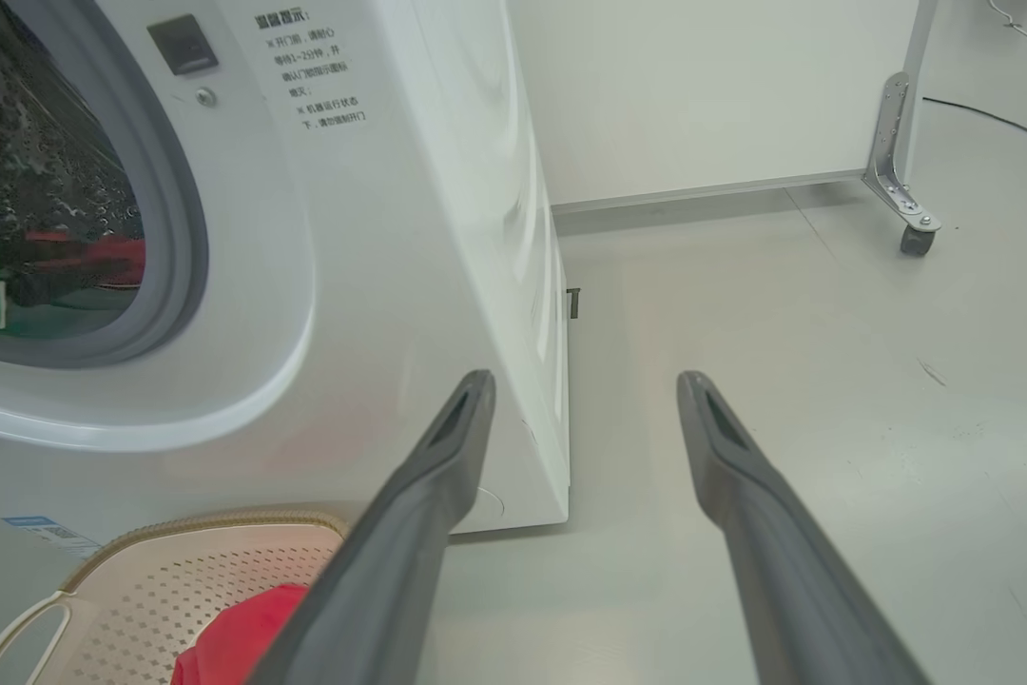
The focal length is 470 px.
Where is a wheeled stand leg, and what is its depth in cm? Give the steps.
Position in the image: (882, 182)
Edges: (880, 101), (913, 255)
Apparent size = √((913 − 880)² + (255 − 101)²) = 157 px
True size ≈ 24.6 cm
Depth = focal length × true size / apparent size = 470 × 24.6 / 157 = 73.6 cm
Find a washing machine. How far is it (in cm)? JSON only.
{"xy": [252, 188], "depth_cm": 23.0}
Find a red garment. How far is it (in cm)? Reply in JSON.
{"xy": [219, 659], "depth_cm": 37.4}
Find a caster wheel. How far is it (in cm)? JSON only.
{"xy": [916, 241], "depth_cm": 70.1}
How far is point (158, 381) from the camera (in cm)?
32.7
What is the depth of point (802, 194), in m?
0.904
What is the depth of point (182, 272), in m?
0.260
